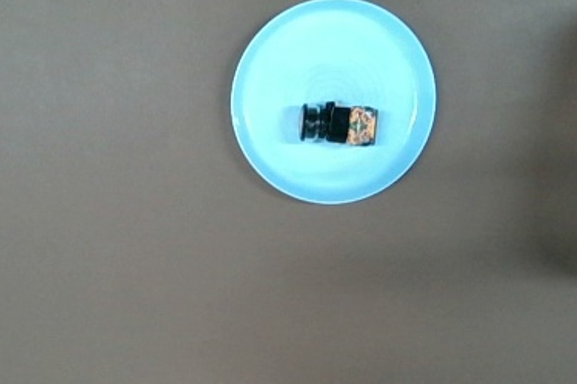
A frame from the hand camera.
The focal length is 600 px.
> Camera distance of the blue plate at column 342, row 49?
549 mm
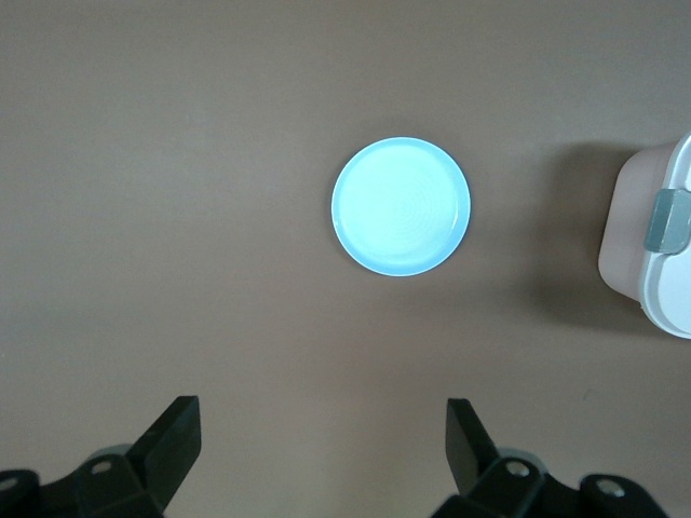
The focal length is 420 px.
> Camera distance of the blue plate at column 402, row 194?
577 mm
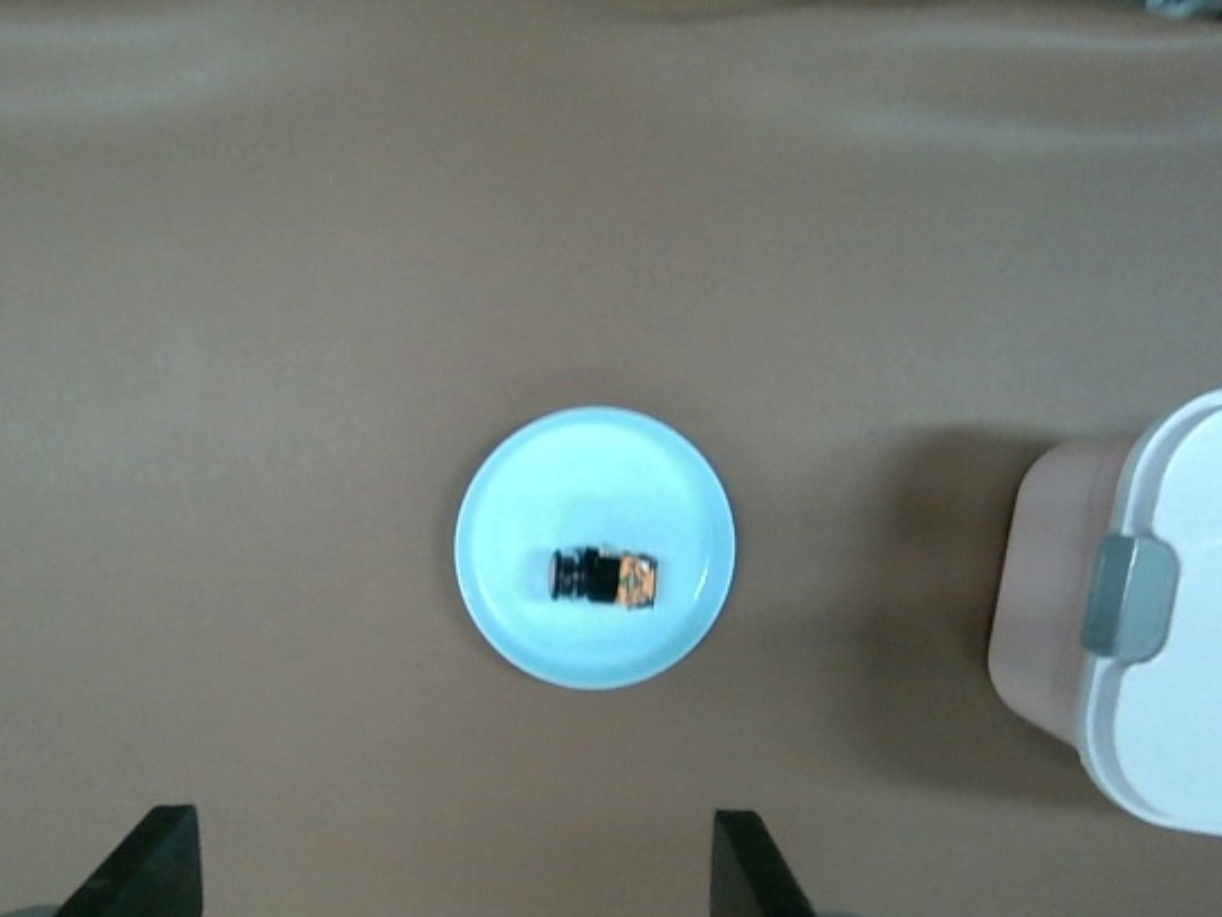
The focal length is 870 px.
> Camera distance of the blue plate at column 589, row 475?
590 mm
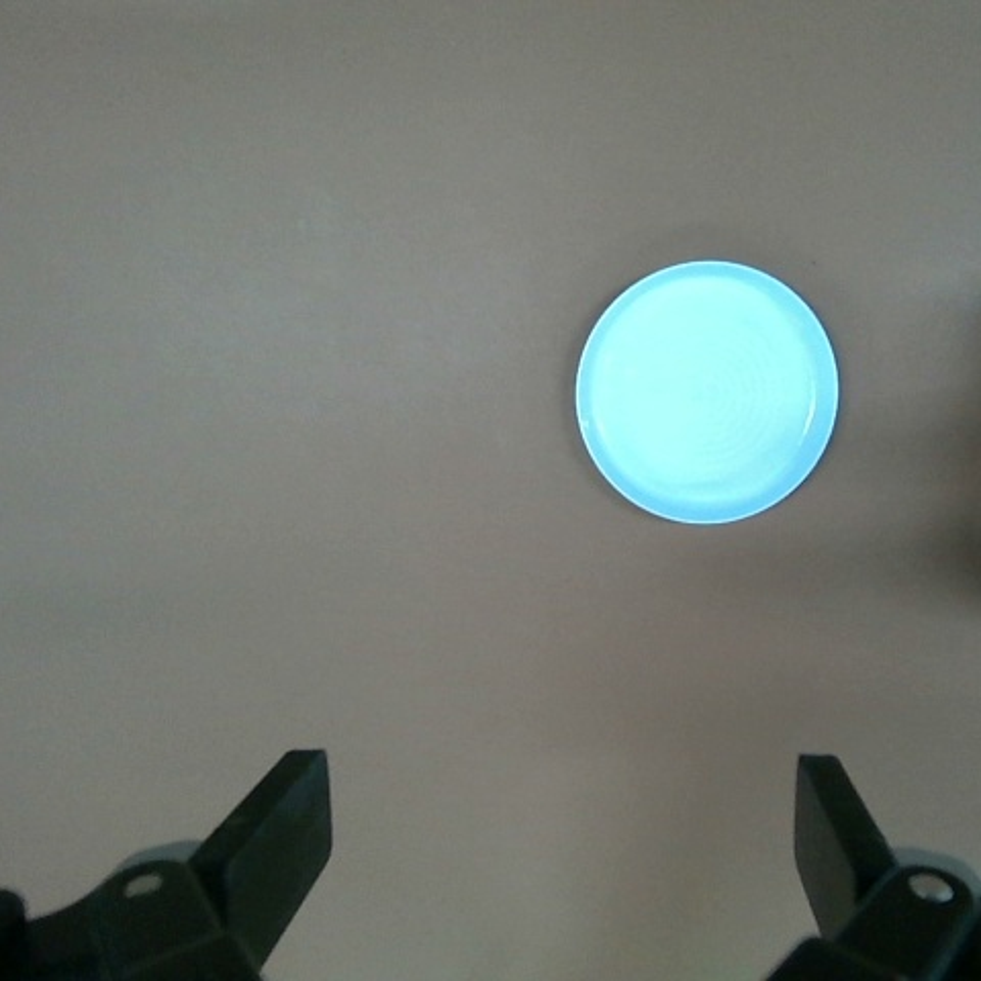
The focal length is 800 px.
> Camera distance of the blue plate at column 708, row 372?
578 mm
